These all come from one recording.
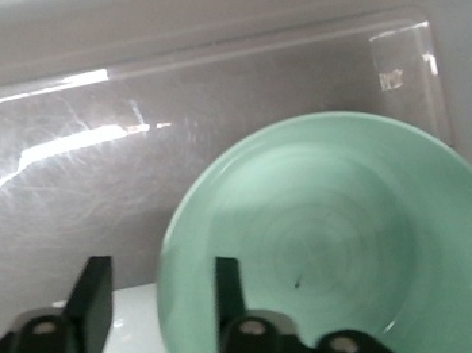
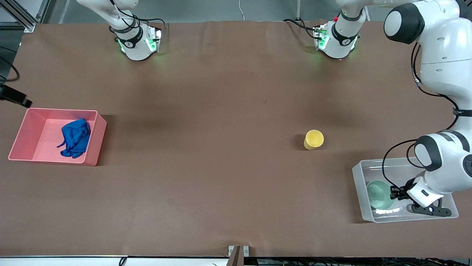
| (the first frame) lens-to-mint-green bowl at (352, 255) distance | 0.22m |
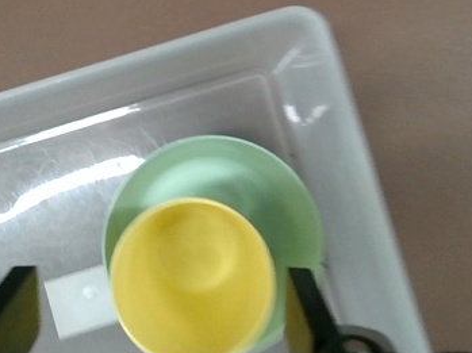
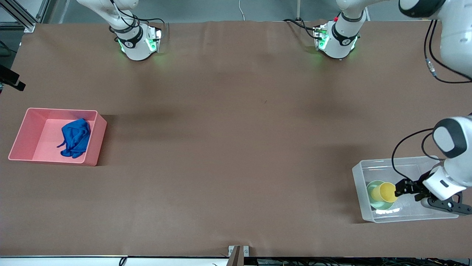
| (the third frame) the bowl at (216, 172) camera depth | 0.33m |
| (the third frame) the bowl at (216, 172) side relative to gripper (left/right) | right |
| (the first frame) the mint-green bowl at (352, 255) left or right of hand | right |
